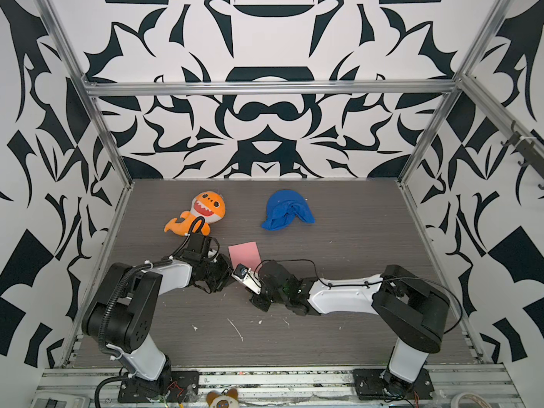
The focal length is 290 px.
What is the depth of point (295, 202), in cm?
106.7
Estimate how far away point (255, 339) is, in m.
0.837
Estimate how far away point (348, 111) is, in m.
1.056
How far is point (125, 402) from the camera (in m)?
0.727
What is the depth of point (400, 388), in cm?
65.1
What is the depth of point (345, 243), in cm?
106.3
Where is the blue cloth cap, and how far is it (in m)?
(282, 207), 1.065 m
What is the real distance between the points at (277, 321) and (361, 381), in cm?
26.3
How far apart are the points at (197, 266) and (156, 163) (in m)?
0.639
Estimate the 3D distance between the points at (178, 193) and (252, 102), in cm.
50.4
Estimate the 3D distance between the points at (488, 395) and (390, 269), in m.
0.557
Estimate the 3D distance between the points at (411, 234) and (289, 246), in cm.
45.5
